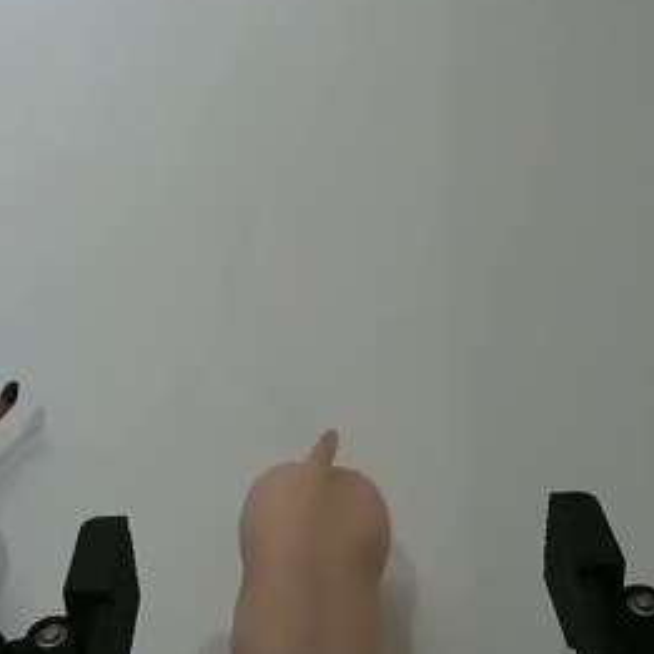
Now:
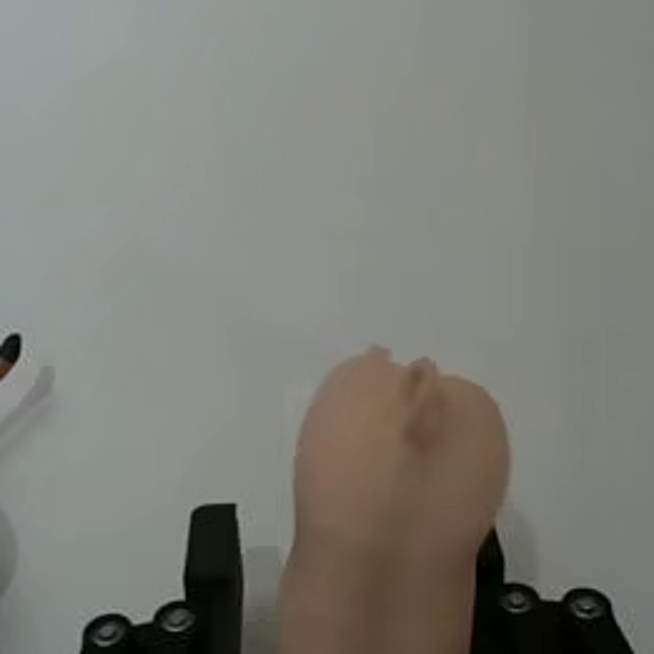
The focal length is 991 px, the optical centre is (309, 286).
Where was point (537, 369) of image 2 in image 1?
[449, 419]
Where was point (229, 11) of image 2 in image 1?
[203, 115]
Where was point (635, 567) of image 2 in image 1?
[522, 582]
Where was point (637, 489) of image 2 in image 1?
[527, 519]
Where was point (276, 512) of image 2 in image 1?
[227, 533]
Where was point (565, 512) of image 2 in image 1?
[466, 537]
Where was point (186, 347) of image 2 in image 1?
[156, 396]
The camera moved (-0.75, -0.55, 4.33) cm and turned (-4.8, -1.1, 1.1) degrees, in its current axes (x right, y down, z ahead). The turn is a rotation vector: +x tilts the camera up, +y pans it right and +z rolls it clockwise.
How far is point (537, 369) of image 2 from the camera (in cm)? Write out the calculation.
Match in image 1: (449, 419)
Lens distortion: small
Corrected for the turn = (449, 419) rotated by (4.8, 1.1, -1.1) degrees = (469, 333)
Parallax in x = 469 - 537 = -68 px
Pixels from centre = 469 - 309 = 160 px
Depth = (focal length * move right - pixels from centre * move ahead) / parallax = (991 * (-0.75) - 160 * 4.33) / (-68) = (-743.25 - 692.8) / (-68) = -1436.05 / (-68) = 21.1 cm
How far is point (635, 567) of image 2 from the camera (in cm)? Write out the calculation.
Match in image 1: (522, 582)
Lens distortion: small
Corrected for the turn = (522, 582) rotated by (4.8, 1.1, -1.1) degrees = (542, 490)
Parallax in x = 542 - 635 = -93 px
Pixels from centre = 542 - 309 = 233 px
Depth = (focal length * move right - pixels from centre * move ahead) / parallax = (991 * (-0.75) - 233 * 4.33) / (-93) = (-743.25 - 1008.89) / (-93) = -1752.14 / (-93) = 18.8 cm
